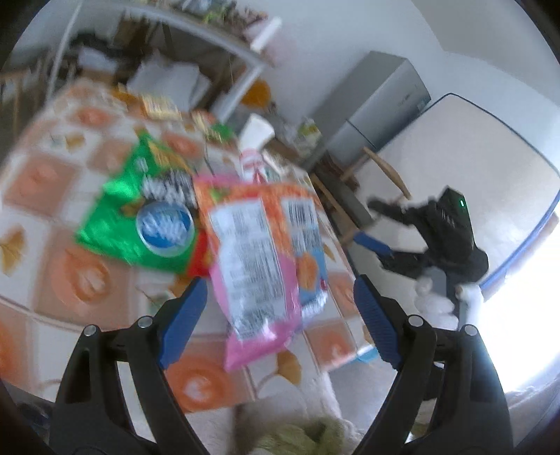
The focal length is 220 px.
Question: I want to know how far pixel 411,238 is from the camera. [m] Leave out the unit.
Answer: 1.34

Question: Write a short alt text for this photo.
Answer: A tilted view of a robot gripper near colourful snack packets on a table with a checked cloth.

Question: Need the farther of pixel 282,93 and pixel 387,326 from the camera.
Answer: pixel 282,93

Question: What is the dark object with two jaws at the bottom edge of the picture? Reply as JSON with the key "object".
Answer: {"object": "gripper"}

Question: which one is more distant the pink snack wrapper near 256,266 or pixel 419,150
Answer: pixel 419,150

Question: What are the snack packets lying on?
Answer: a checked tablecloth

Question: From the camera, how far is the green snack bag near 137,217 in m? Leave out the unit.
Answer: 0.18

